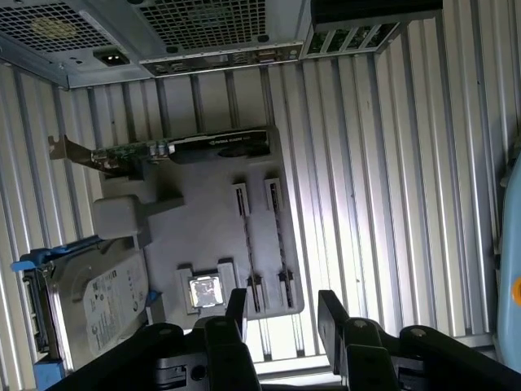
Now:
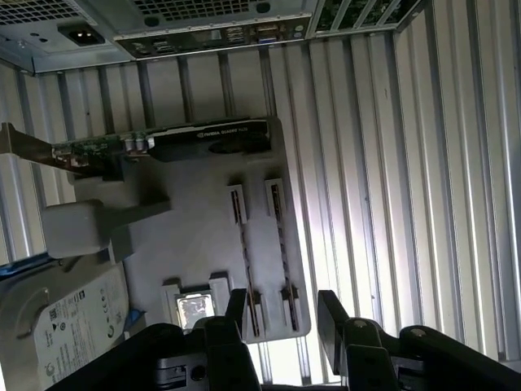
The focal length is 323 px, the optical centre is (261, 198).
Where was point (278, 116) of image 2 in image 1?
[276, 124]
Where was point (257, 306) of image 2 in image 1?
[258, 286]
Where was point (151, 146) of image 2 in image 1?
[171, 151]
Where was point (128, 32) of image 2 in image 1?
[151, 57]
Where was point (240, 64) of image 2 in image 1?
[243, 80]
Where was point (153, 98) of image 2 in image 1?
[169, 109]
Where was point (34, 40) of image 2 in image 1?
[72, 62]
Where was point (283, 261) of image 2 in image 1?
[280, 249]
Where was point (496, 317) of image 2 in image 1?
[463, 297]
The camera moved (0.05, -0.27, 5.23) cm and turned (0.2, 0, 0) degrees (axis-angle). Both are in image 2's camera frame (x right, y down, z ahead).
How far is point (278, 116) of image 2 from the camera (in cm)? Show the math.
Same point in image 1: (276, 124)
Lens distortion: small
Without the rotation = (276, 124) rotated by (-0.2, 0, 0) degrees = (276, 125)
Disparity in y = 125 - 116 = 9 px, too small to triangulate
Depth by eye ≈ 30.5 cm
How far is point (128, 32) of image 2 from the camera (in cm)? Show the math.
Same point in image 1: (151, 57)
Lens distortion: small
Without the rotation = (151, 57) rotated by (-0.2, 0, 0) degrees = (151, 58)
Disparity in y = 58 - 32 = 26 px
Pixels from centre = 58 - 198 = -140 px
Depth = (focal length * move down - pixels from centre * move ahead) / disparity = (323 * (-0.27) - (-140) * 5.23) / 26 = (-87.21 - (-732.2)) / 26 = 644.99 / 26 = 24.8 cm
